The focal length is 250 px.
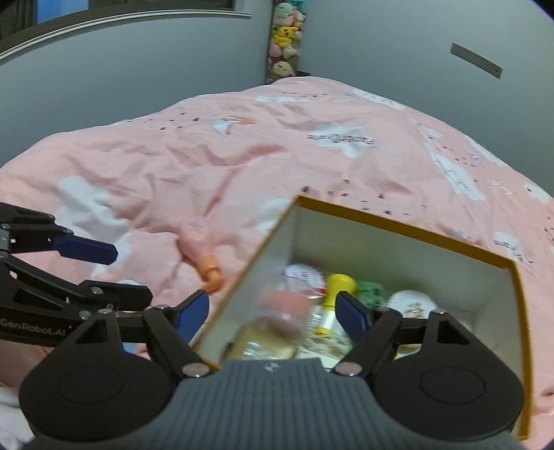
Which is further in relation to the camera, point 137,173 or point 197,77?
point 197,77

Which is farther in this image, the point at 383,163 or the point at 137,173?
the point at 383,163

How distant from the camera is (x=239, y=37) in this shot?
1.502 meters

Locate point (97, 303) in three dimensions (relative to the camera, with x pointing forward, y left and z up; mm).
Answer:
(120, 100, -40)

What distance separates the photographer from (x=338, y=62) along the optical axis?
5.559 ft

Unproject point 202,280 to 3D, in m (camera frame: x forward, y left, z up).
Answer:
(0.320, 0.089, -0.059)

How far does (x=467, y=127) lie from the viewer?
139.7 cm

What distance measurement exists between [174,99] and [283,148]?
4.238 ft

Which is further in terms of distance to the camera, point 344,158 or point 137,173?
point 344,158

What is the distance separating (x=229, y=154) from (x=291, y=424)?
462 millimetres

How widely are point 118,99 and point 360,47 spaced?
1.714 metres

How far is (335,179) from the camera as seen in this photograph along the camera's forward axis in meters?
0.443

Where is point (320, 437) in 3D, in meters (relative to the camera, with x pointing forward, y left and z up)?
(0.034, -0.008, -0.035)

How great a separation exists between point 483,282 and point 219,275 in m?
0.342

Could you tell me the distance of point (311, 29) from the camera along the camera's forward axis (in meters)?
1.612

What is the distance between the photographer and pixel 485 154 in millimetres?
800

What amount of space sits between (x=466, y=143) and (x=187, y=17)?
5.374ft

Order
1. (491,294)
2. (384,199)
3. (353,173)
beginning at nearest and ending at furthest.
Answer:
1. (491,294)
2. (384,199)
3. (353,173)

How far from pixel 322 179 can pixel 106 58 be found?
1310 mm

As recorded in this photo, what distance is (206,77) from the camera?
4.947 ft

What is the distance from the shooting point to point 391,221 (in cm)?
26.8

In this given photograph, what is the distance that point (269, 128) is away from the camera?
1.971ft

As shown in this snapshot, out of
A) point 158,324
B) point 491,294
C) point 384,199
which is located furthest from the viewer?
point 384,199
